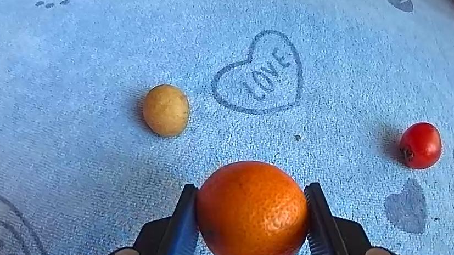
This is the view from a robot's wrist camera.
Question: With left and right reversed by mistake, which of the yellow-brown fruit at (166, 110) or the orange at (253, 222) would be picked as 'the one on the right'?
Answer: the yellow-brown fruit

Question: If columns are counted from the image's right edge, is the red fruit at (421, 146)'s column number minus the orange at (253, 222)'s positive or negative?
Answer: negative

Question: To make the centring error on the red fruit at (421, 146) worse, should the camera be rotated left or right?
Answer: left

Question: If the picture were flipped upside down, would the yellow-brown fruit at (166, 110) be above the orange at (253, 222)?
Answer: no

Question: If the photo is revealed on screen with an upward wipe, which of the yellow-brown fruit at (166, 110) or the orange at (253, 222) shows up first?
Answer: the orange

